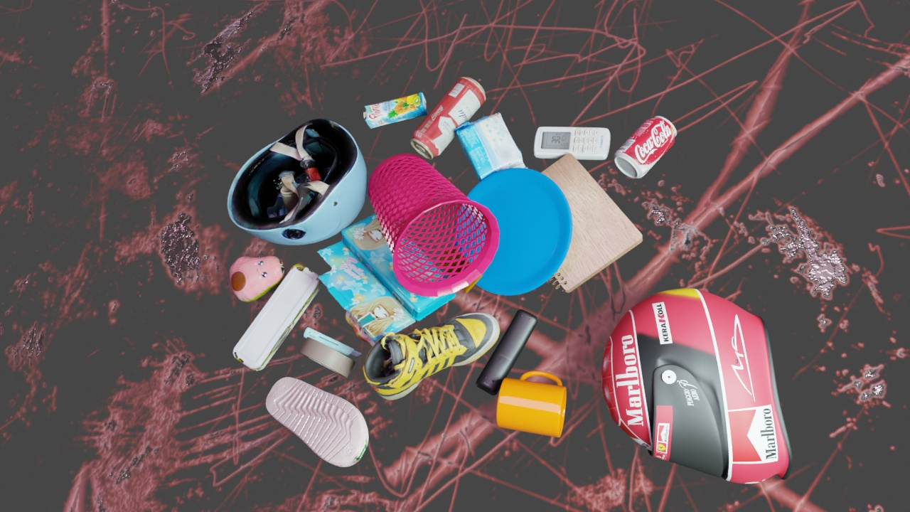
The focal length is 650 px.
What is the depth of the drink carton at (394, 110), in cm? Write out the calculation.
Edges: (364, 118), (426, 103)
Physical span parallel to the image plane ≈ 13.0 cm
Span in the image = √((426 − 364)² + (118 − 103)²) = 64 px
Distance from the camera = focal length × physical span / span in the image = 650 × 13.0 / 64 = 132.0 cm
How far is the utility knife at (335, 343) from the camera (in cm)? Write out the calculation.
Edges: (304, 331), (360, 355)
Physical span parallel to the image plane ≈ 10.9 cm
Span in the image = √((360 − 304)² + (355 − 331)²) = 61 px
Distance from the camera = focal length × physical span / span in the image = 650 × 10.9 / 61 = 116.1 cm
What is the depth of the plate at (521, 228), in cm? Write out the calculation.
Edges: (516, 167), (516, 295)
Physical span parallel to the image plane ≈ 22.4 cm
Span in the image = 295 − 167 = 128 px
Distance from the camera = focal length × physical span / span in the image = 650 × 22.4 / 128 = 113.7 cm
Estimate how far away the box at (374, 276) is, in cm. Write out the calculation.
Edges: (347, 228), (411, 324)
Physical span parallel to the image plane ≈ 20.4 cm
Span in the image = √((411 − 347)² + (324 − 228)²) = 115 px
Distance from the camera = focal length × physical span / span in the image = 650 × 20.4 / 115 = 115.3 cm
